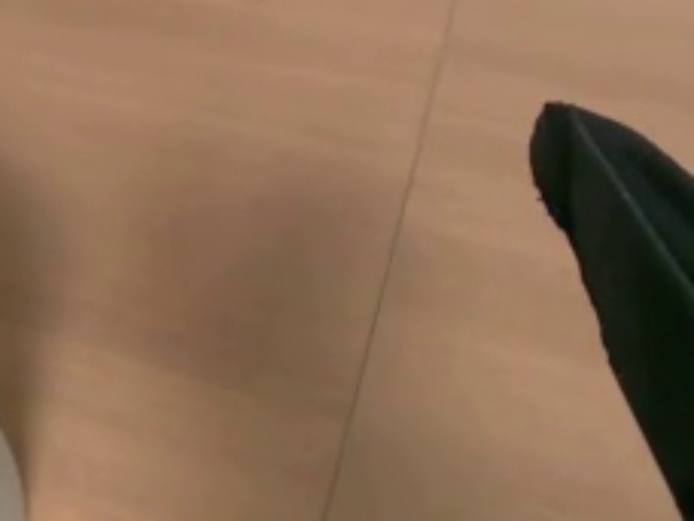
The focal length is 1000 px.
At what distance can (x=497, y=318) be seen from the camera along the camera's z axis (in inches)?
20.80

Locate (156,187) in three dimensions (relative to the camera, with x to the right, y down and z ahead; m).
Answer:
(-0.106, -0.040, 0.555)

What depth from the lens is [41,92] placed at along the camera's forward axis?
592mm

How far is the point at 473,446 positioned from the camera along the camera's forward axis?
48.5 cm

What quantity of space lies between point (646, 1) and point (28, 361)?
0.416 meters

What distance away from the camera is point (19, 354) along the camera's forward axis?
0.487 meters

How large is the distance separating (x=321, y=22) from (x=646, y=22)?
0.185 m

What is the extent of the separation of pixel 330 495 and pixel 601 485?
116 millimetres

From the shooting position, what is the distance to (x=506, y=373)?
51.0cm

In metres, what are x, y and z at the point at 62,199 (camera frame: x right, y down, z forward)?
(-0.159, -0.033, 0.544)

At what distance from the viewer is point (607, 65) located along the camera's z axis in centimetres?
61.2

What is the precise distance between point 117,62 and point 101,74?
0.014 metres

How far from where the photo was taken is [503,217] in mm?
565

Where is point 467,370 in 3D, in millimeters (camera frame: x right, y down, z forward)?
(53, 51, 509)

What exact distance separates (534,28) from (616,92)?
6.4cm

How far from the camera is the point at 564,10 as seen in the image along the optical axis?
63.3 cm

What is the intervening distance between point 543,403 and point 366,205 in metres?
0.136

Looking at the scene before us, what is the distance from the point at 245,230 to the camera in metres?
0.545
